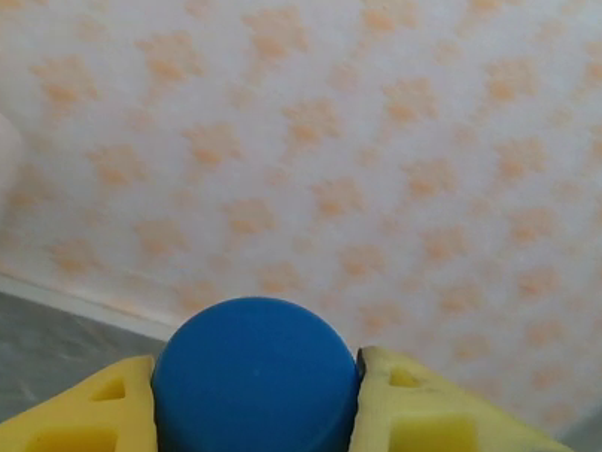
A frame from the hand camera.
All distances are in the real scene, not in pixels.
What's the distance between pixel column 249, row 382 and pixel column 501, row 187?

Straight line: 59.1 cm.

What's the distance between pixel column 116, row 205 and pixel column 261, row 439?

Straight line: 53.4 cm.

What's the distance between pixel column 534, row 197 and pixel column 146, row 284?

Straight line: 42.9 cm.

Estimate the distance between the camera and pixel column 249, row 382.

I'd estimate 8.1 cm.

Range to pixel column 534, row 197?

Roughly 64.2 cm from the viewpoint.

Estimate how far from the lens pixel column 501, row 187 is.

About 62.7 cm from the camera.

